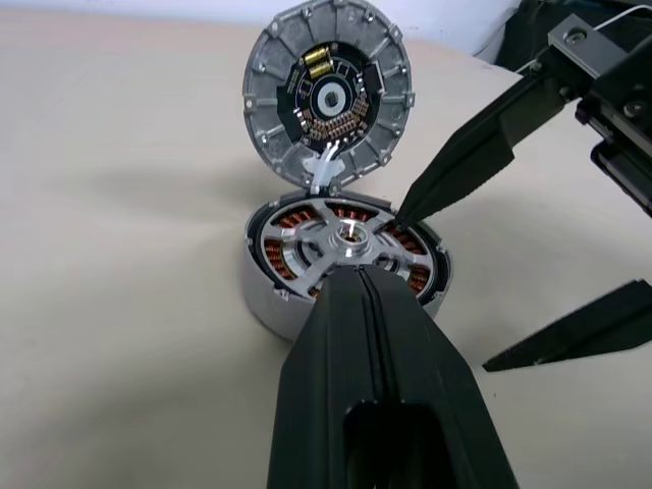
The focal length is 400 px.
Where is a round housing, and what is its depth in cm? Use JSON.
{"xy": [302, 234], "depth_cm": 18.2}
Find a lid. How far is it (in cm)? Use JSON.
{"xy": [327, 87], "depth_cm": 19.7}
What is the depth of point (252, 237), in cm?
17.5
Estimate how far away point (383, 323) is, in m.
0.070
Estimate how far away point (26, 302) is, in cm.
15.8
